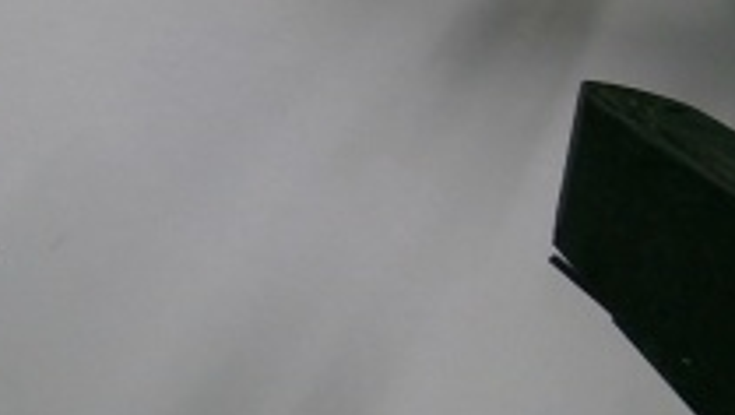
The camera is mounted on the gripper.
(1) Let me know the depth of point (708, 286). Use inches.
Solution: 3.4
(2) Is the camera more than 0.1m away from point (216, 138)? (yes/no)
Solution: yes
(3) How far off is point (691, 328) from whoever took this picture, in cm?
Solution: 8.9
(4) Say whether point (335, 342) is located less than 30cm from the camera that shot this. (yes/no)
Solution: yes
